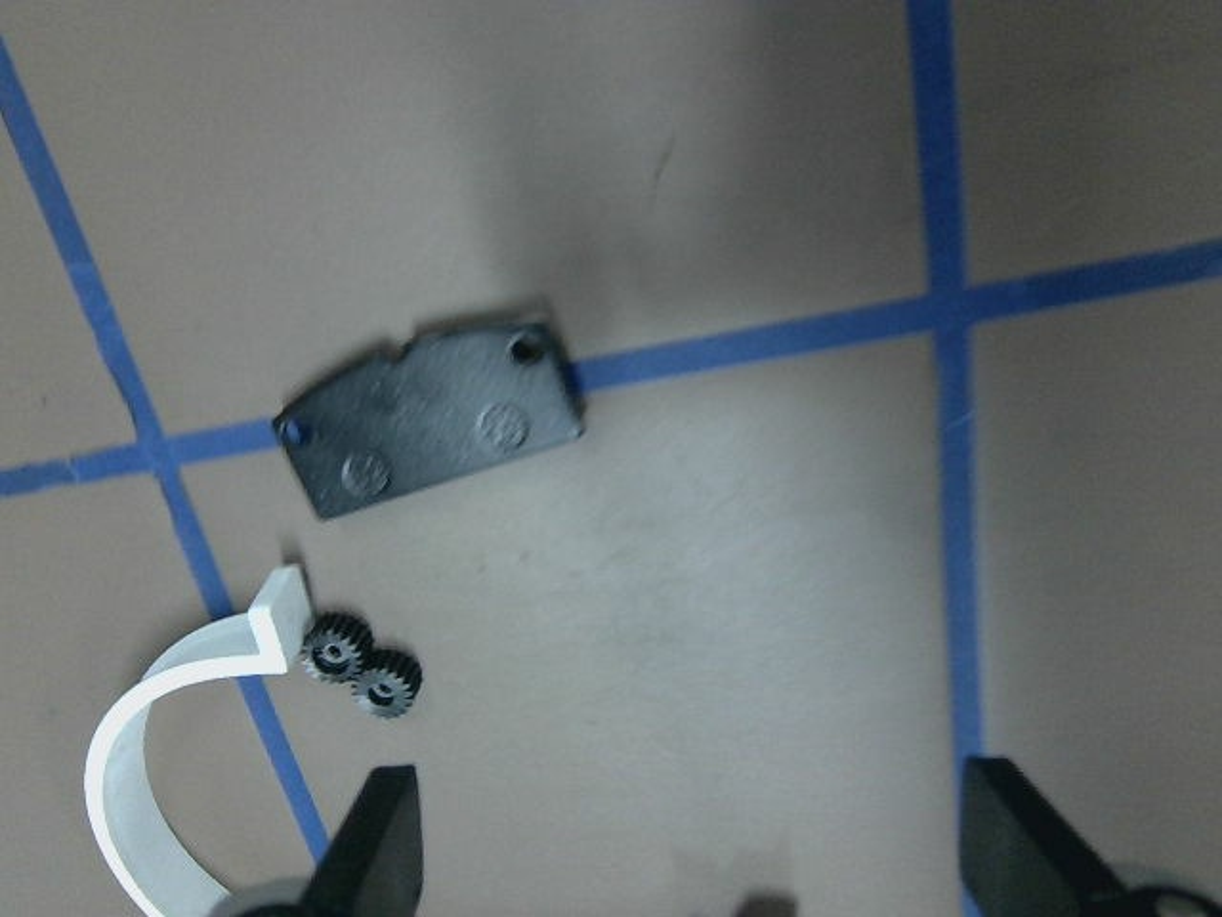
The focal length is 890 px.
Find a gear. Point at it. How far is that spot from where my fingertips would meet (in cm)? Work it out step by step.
Where the fingertips would meet: pixel (684, 779), depth: about 16.0 cm
Gear: pixel (337, 648), depth: about 29.7 cm
Ahead = object depth - fingertip depth = 29.7 - 16.0 = 13.7 cm
Right of the fingertips: about -10.6 cm
Down from the fingertips: about 0.5 cm
Straight-line distance = sqrt(ahead^2 + right^2 + down^2) = sqrt(13.7^2 + (-10.6)^2 + 0.5^2) = 17.3 cm
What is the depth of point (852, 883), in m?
0.32
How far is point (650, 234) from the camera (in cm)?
23.9
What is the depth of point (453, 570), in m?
0.29
